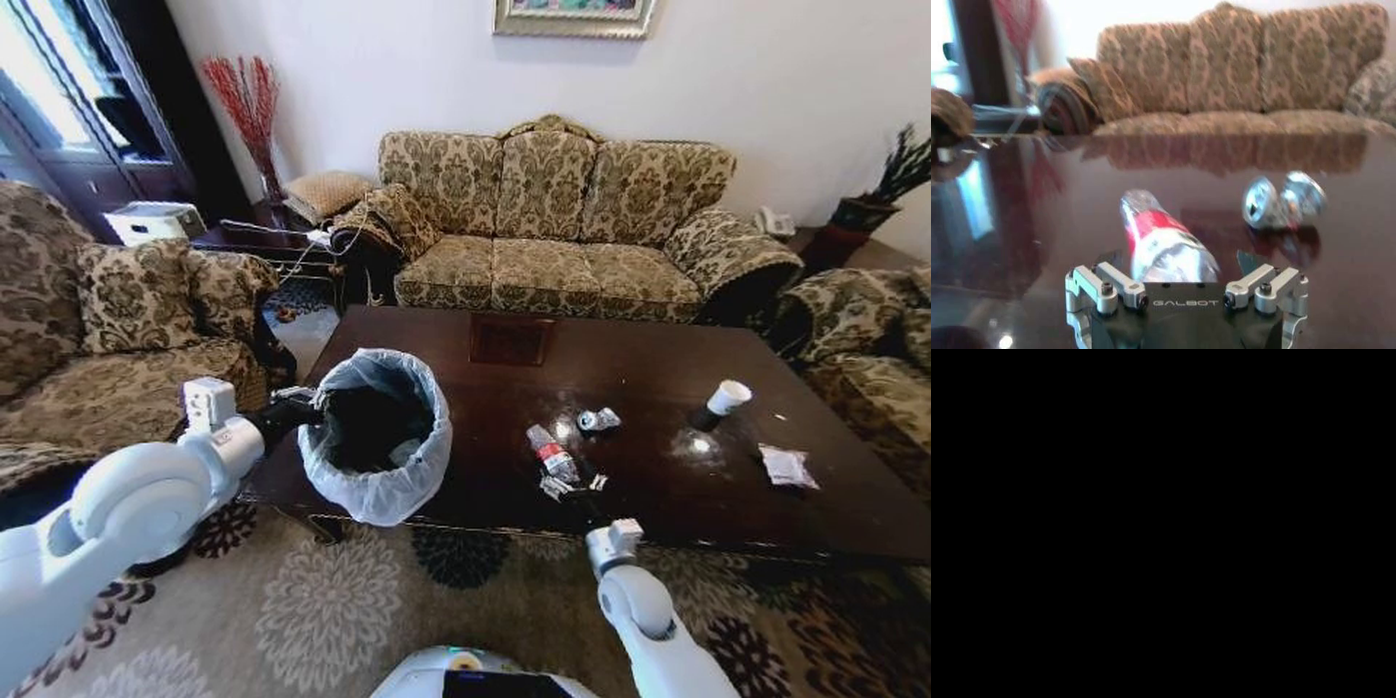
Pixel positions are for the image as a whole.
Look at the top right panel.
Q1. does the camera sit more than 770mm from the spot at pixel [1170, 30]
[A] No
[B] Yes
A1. B

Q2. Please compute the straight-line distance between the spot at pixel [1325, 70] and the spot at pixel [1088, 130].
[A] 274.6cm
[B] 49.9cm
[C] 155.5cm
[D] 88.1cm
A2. C

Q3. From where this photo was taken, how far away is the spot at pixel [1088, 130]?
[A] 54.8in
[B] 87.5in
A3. A

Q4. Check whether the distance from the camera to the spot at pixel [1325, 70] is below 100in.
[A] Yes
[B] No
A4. A

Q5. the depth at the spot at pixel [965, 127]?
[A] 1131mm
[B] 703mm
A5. A

